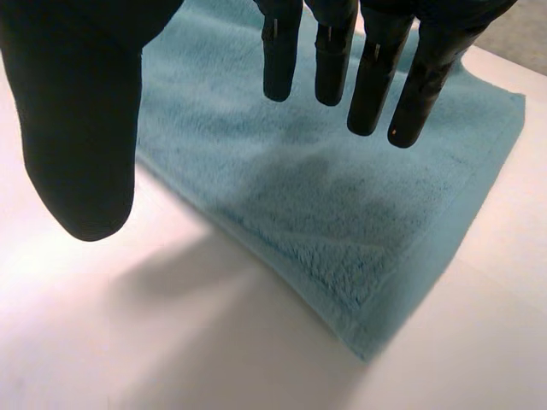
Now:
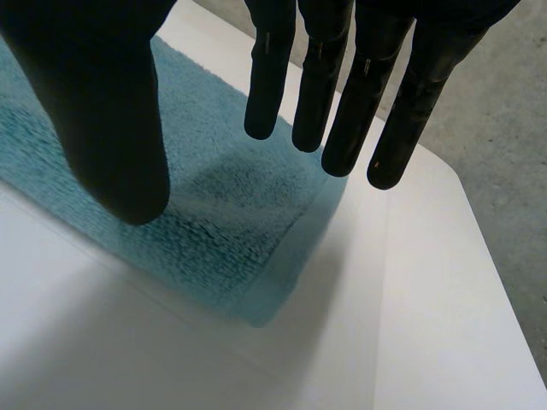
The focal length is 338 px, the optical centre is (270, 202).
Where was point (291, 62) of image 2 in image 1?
[500, 56]
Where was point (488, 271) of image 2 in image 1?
out of view
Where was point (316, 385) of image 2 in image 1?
out of view
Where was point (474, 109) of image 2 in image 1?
out of view
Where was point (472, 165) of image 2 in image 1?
out of view
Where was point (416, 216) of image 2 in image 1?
out of view
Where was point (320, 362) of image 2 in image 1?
out of view
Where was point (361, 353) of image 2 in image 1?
out of view
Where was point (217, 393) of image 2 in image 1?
out of view
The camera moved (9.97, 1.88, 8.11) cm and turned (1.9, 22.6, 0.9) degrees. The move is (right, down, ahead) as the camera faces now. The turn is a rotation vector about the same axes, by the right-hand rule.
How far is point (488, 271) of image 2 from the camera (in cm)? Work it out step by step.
Same point in image 1: out of view, so can't triangulate
Estimated depth ≈ 31.4 cm
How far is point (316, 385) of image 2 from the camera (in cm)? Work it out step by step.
Same point in image 1: out of view, so can't triangulate
Estimated depth ≈ 13.3 cm
